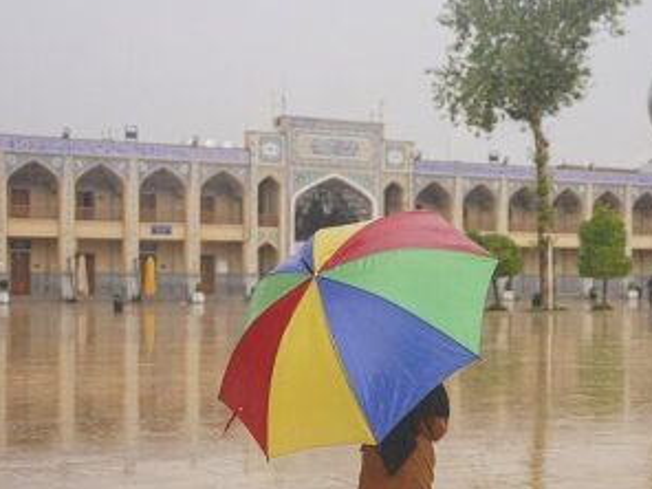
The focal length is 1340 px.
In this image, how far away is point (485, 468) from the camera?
24.4ft

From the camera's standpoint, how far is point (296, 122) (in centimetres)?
4910

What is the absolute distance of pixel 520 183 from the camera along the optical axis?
174 ft

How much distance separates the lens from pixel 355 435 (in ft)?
12.7

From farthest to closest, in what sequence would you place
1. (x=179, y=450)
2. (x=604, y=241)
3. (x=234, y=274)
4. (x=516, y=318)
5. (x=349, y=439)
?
(x=234, y=274) > (x=604, y=241) > (x=516, y=318) > (x=179, y=450) > (x=349, y=439)

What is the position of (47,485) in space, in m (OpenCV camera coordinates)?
(-1.45, 1.26, 7.05)

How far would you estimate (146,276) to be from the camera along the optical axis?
44.5 meters

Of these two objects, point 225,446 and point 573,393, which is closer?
point 225,446

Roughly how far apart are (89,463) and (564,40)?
28773 mm

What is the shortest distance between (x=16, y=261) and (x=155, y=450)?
39.2 meters

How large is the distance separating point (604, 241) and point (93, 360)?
92.1 feet

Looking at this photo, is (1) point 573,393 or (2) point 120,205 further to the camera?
(2) point 120,205

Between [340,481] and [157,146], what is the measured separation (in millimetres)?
40380

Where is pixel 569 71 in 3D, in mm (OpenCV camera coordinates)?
(6355, -4517, 34980)

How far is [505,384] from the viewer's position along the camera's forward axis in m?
12.9

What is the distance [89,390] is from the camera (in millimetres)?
12387

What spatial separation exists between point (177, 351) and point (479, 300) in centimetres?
1458

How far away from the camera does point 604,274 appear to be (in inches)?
1650

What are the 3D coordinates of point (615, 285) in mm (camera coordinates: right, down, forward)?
(12107, 1693, 55581)

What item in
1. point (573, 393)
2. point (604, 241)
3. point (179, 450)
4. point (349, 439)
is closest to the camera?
point (349, 439)

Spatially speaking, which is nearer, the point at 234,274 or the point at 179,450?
the point at 179,450

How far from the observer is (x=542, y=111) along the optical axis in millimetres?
35573

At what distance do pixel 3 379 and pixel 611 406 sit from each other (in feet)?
20.4
